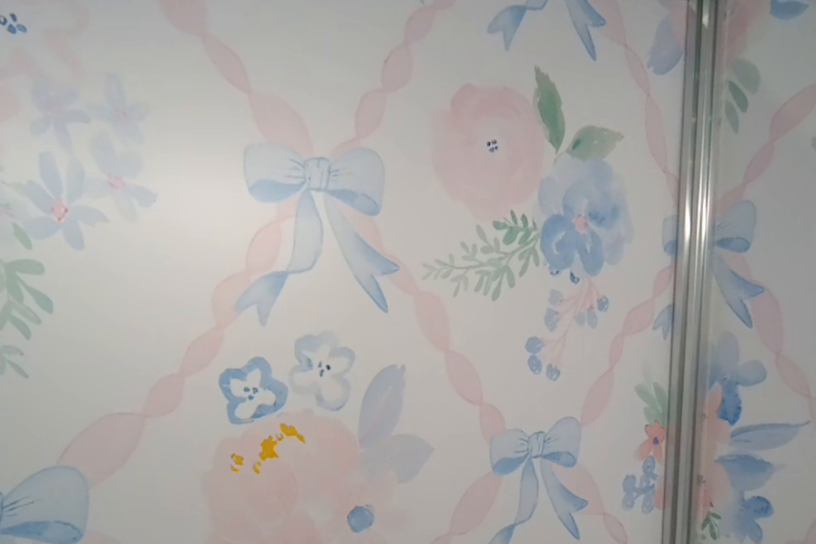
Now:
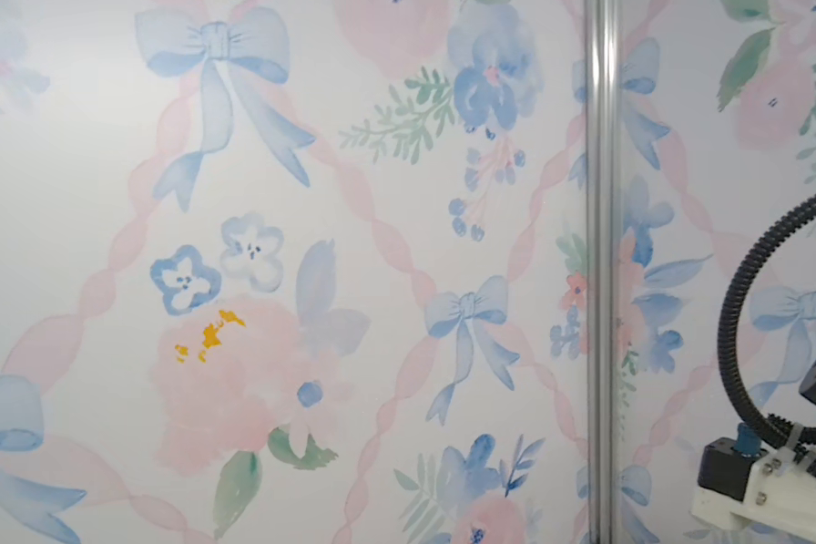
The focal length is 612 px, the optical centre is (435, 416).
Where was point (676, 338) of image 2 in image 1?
[765, 506]
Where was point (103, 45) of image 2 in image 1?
[211, 169]
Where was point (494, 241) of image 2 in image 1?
[569, 383]
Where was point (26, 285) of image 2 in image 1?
[98, 380]
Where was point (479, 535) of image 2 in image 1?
out of view
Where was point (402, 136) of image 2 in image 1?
[485, 272]
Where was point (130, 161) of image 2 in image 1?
[218, 274]
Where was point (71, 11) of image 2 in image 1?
[188, 138]
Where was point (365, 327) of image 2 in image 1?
[426, 456]
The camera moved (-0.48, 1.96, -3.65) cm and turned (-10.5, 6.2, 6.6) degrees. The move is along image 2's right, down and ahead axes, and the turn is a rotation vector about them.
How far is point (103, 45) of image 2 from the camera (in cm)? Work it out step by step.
In image 1: (211, 169)
Lens distortion: small, but non-square pixels can throw off triangulation
Depth ≈ 51.1 cm
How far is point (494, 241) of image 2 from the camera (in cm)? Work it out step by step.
In image 1: (569, 383)
Lens distortion: small, but non-square pixels can throw off triangulation
Depth ≈ 78.9 cm
